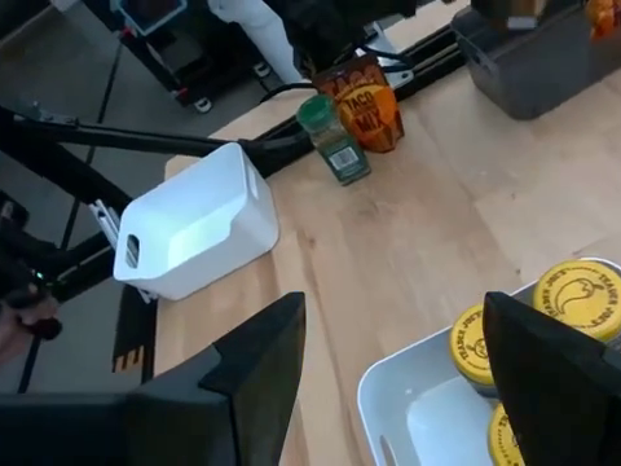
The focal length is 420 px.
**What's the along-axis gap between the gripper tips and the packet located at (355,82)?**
39.7 centimeters.

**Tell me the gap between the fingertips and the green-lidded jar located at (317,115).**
36.9 centimeters.

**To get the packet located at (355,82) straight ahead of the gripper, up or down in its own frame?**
Up.

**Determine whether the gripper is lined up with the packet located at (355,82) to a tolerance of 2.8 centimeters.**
No.

